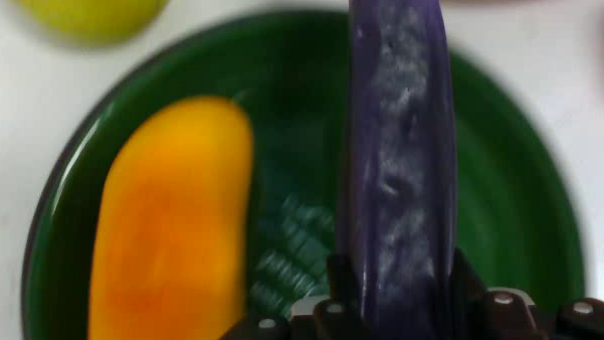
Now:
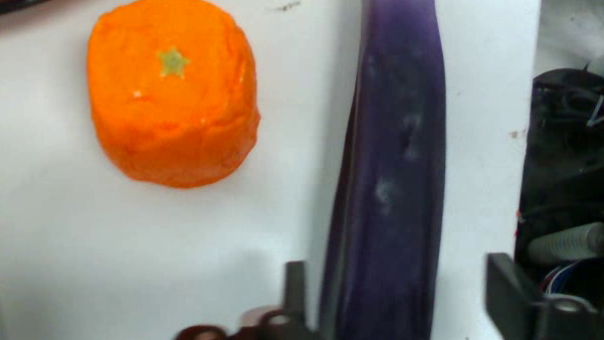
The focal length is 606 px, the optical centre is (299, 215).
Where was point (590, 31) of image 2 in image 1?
out of view
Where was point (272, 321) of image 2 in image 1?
on the gripper
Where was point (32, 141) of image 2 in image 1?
[555, 95]
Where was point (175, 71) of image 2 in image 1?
out of view
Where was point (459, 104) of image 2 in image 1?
out of view
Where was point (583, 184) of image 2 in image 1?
out of view
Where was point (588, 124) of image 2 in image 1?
out of view
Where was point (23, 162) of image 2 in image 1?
[549, 111]
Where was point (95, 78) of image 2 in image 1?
out of view
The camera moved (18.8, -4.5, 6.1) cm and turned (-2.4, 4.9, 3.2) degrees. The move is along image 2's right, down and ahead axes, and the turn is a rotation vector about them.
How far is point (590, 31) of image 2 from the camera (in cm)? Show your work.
Same point in image 1: out of view, so can't triangulate
Estimated depth ~ 86.0 cm
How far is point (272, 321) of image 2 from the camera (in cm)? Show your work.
Same point in image 1: it moves with the camera, so can't triangulate
Estimated depth ~ 14.3 cm
